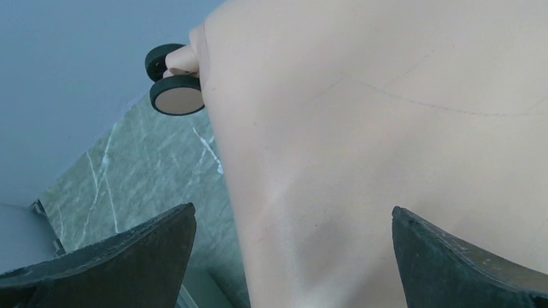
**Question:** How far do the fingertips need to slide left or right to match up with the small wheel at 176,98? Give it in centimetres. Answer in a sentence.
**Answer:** For the fingers to line up with the small wheel at 176,98, the hand should shift 12 centimetres to the left.

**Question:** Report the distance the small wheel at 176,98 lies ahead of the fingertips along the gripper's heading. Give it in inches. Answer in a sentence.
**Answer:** The forward distance from the fingertips along the approach axis to the small wheel at 176,98 is 7 inches.

